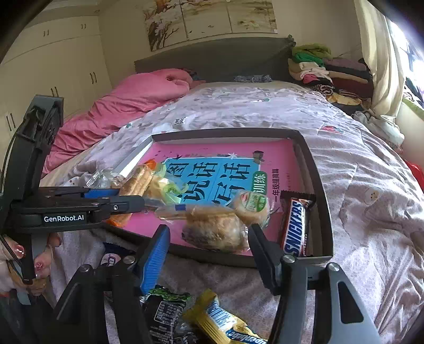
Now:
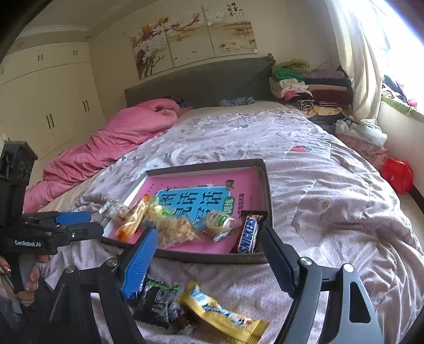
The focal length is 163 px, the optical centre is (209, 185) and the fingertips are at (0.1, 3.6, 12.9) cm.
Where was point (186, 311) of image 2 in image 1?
[200, 337]
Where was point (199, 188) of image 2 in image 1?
[218, 158]
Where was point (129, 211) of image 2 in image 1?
[126, 182]
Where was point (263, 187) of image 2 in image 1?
[302, 164]
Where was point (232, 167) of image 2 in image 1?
[259, 137]
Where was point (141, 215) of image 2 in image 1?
[142, 189]
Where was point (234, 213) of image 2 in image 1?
[268, 193]
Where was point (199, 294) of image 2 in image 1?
[221, 313]
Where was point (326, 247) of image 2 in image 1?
[373, 249]
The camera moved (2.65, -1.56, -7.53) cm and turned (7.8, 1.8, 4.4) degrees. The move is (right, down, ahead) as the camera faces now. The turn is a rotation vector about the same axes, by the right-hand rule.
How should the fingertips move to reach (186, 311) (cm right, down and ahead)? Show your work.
Match in image 1: (200, 337)
Lens distortion: too large to triangulate
Estimated depth ≈ 14.3 cm
Right of the camera ≈ -2.7 cm
Down from the camera ≈ 14.4 cm
From the fingertips = (right, down, depth) − fingertips = (-2.7, 14.4, 14.3) − (0.1, 3.6, 12.9) = (-2.8, 10.8, 1.4) cm
If I closed now, would that point be between the fingertips? no
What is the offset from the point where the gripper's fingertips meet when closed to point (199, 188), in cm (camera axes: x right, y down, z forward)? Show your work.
Match in image 1: (218, 158)
Lens distortion: small
Without the rotation = (218, 158) rotated by (-7.8, -1.8, -4.4) degrees = (212, 180)
Disparity in x = 212 − 199 = 13 px
Pixels from centre = 212 − 209 = 3 px
Depth = (focal length × move right − pixels from centre × move ahead) / disparity = (163 × 2.65 − 3 × (-7.53)) / 13 = (431.95 − (-22.59)) / 13 = 454.54 / 13 = 35.0 cm
Right of the camera = (x − centre x) × depth / focal length = (199 − 209) × 35.0 / 163 = -2.1 cm
Down from the camera = (y − centre y) × depth / focal length = (188 − 185) × 35.0 / 163 = 0.6 cm
From the fingertips = (right, down, depth) − fingertips = (-2.1, 0.6, 35.0) − (0.1, 3.6, 12.9) = (-2.2, -3.0, 22.1) cm
If I closed now, would that point be between the fingertips? no
